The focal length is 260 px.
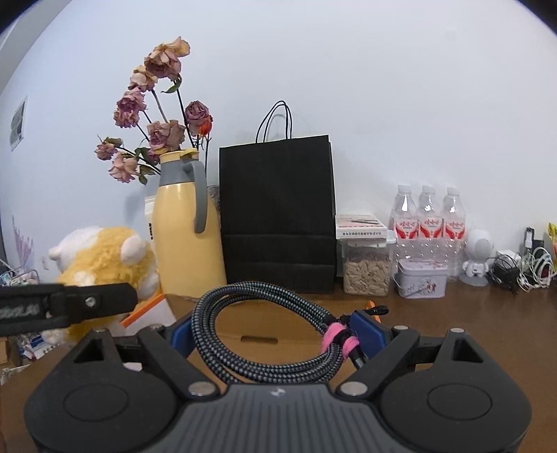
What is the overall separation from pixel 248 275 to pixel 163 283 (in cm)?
19.4

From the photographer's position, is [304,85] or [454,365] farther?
[304,85]

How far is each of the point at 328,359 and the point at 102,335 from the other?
0.098 m

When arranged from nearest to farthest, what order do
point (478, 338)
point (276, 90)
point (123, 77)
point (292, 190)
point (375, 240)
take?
1. point (478, 338)
2. point (375, 240)
3. point (292, 190)
4. point (276, 90)
5. point (123, 77)

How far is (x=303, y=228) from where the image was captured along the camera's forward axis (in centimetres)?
52.9

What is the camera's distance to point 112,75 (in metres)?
0.675

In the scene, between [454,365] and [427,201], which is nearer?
[454,365]

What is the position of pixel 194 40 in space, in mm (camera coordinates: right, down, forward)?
(-261, -649, 568)

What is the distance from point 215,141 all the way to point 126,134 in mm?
380

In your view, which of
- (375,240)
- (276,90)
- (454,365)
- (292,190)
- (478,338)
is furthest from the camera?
(276,90)

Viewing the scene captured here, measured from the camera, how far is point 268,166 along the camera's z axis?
0.525m

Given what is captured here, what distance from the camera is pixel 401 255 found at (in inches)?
21.34

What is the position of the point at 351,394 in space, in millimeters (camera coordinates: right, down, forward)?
(17, 34, 54)

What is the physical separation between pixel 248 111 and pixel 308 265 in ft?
1.377

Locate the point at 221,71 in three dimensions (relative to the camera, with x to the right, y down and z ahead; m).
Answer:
(-0.161, -0.502, 0.582)

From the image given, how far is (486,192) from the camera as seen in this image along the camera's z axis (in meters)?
0.488

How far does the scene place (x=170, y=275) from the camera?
0.467 meters

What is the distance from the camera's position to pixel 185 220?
44.1 centimetres

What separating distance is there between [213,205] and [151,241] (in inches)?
7.84

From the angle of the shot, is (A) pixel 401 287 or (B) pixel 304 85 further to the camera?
(B) pixel 304 85

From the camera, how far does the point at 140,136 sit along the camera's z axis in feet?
2.305

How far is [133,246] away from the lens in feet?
0.513

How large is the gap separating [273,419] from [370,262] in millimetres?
485
